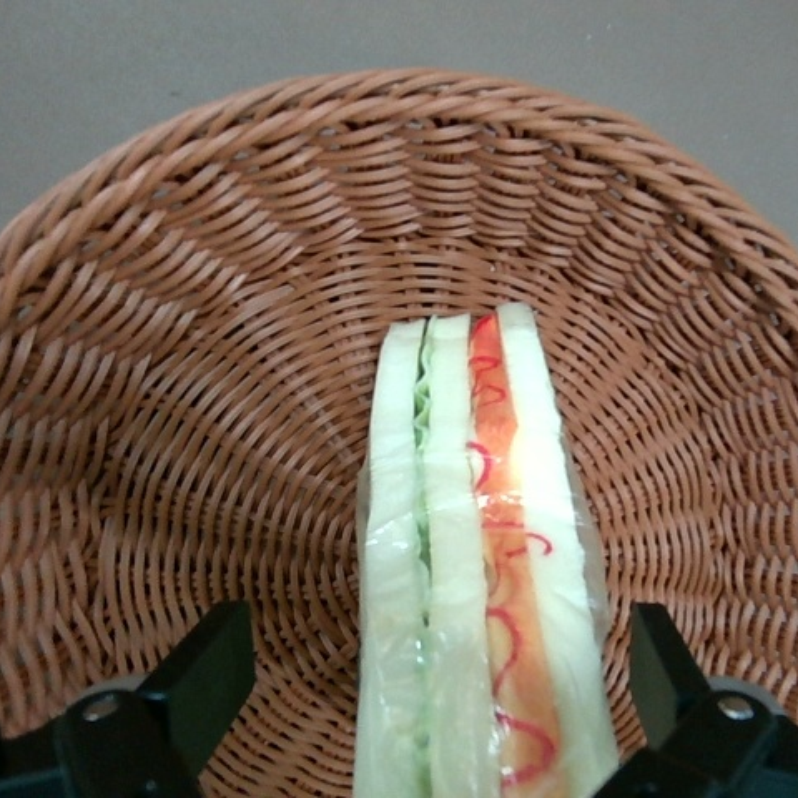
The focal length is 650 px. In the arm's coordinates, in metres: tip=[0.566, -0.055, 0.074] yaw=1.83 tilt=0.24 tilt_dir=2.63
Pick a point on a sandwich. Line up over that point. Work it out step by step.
Sandwich: pixel (474, 549)
Going straight down, the gripper lands at: (447, 614)
Offset right in the picture ≈ 0.004 m
Offset up in the picture ≈ 0.021 m
Picture right, in the arm's axes = (cos(yaw), sin(yaw)) = (cos(1.83), sin(1.83)) = (-0.256, 0.967)
Picture up, in the arm's axes = (-sin(yaw), cos(yaw)) = (-0.967, -0.256)
Move = offset right × picture right + offset up × picture up = 0.004 × (-0.256, 0.967) + 0.021 × (-0.967, -0.256) = (-0.021, -0.002) m
Goal = tip + move = (0.566, -0.055) + (-0.021, -0.002) = (0.545, -0.057) m
Length of the move = √((-0.021)² + (-0.002)²) = 0.021 m
Lined up already (within 0.02 m)? 0.021 ≥ 0.02, so no
